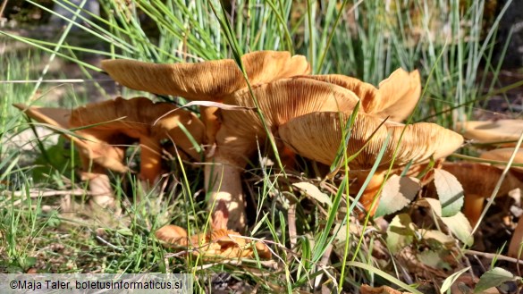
Checking: how far is the mushroom stem at 225,192 from my camera right now? Answer in centimetres.
40.9
How far away does the fallen leaf at 448,192 sit from the point where this was shot? Answer in centimetres.
35.7
Depth to the twig at 49,193, please. Answer in centimetres.
41.9
Distance of the golden brown mushroom cap at 206,74 from the lens? Answer in centimetres.
36.9
how far is it pixel 290,201 to the twig at 49,193
Answer in centimetres.
13.1
